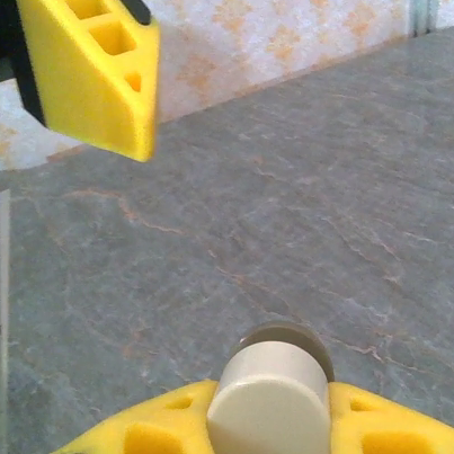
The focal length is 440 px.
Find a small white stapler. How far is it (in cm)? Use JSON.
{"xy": [268, 425], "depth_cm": 7.3}
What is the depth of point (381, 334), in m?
0.31
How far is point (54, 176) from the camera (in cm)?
53.9
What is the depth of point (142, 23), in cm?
12.7
